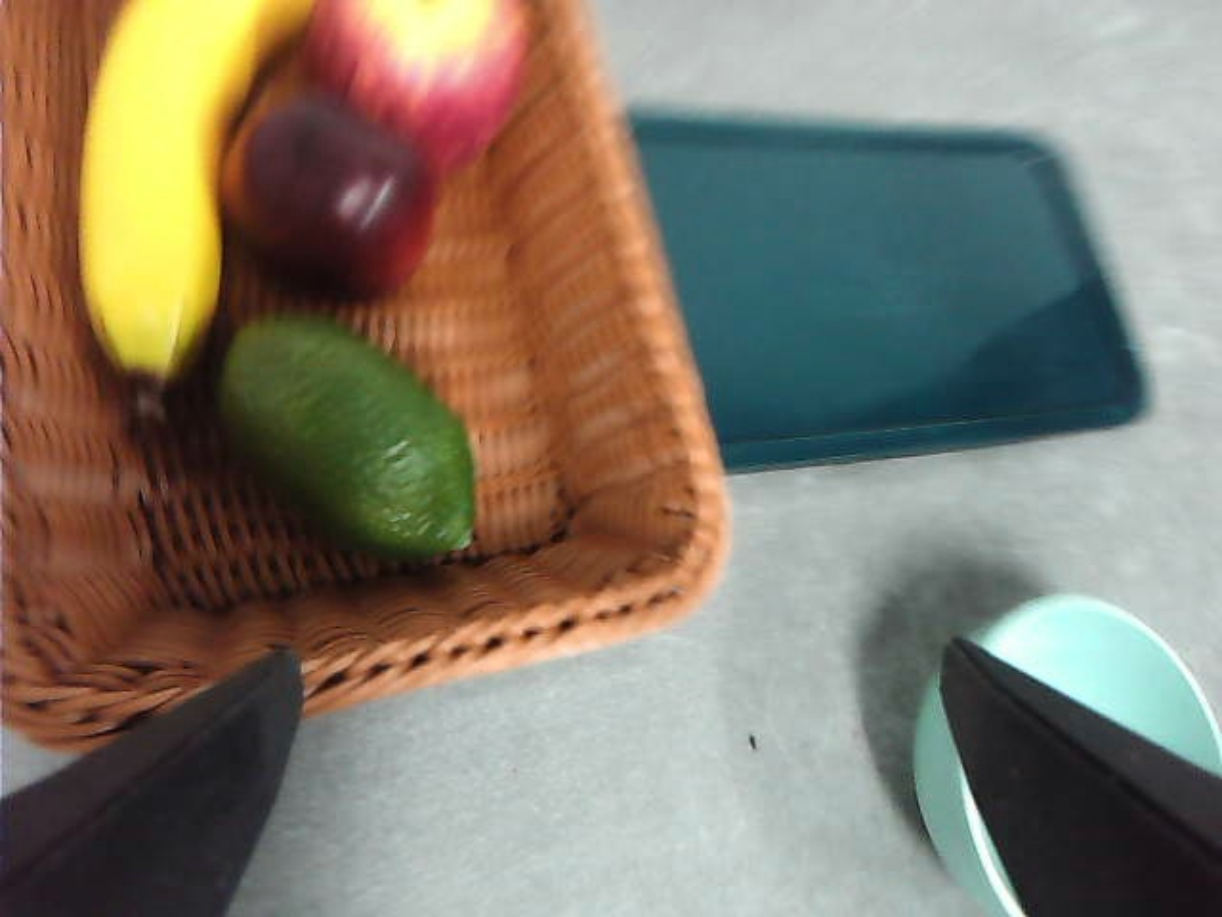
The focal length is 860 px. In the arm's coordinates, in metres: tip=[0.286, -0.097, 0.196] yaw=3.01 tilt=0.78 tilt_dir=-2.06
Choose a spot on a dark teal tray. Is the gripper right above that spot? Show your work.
Dark teal tray: at (892, 291)
Going straight down, the gripper lands at: (453, 734)
Gap right in the image ≈ 0.183 m
Gap up in the image ≈ 0.194 m
Image right, in the arm's axes = (cos(yaw), sin(yaw)) = (cos(3.01), sin(3.01)) = (-0.991, 0.131)
Image up, in the arm's axes = (-sin(yaw), cos(yaw)) = (-0.131, -0.991)
Move = gap right × image right + gap up × image up = 0.183 × (-0.991, 0.131) + 0.194 × (-0.131, -0.991) = (-0.207, -0.168) m
New position = tip + move = (0.286, -0.097) + (-0.207, -0.168) = (0.079, -0.265) m
Length of the move = √((-0.207)² + (-0.168)²) = 0.267 m
Lined up (within 0.02 m)? 0.267 ≥ 0.02, so no
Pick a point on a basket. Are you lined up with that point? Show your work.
Basket: at (155, 568)
Going straight down, the gripper lands at: (453, 734)
Gap right in the image ≈ -0.091 m
Gap up in the image ≈ 0.045 m
Image right, in the arm's axes = (cos(yaw), sin(yaw)) = (cos(3.01), sin(3.01)) = (-0.991, 0.131)
Image up, in the arm's axes = (-sin(yaw), cos(yaw)) = (-0.131, -0.991)
Move = gap right × image right + gap up × image up = -0.091 × (-0.991, 0.131) + 0.045 × (-0.131, -0.991) = (0.084, -0.057) m
New position = tip + move = (0.286, -0.097) + (0.084, -0.057) = (0.370, -0.154) m
Length of the move = √(0.084² + (-0.057)²) = 0.102 m
Lined up (within 0.02 m)? 0.102 ≥ 0.02, so no
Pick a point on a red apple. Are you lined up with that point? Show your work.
Red apple: at (430, 67)
Going straight down, the gripper lands at: (453, 734)
Gap right in the image ≈ -0.030 m
Gap up in the image ≈ 0.190 m
Image right, in the arm's axes = (cos(yaw), sin(yaw)) = (cos(3.01), sin(3.01)) = (-0.991, 0.131)
Image up, in the arm's axes = (-sin(yaw), cos(yaw)) = (-0.131, -0.991)
Move = gap right × image right + gap up × image up = -0.030 × (-0.991, 0.131) + 0.190 × (-0.131, -0.991) = (0.005, -0.192) m
New position = tip + move = (0.286, -0.097) + (0.005, -0.192) = (0.291, -0.289) m
Length of the move = √(0.005² + (-0.192)²) = 0.192 m
Lined up (within 0.02 m)? 0.192 ≥ 0.02, so no
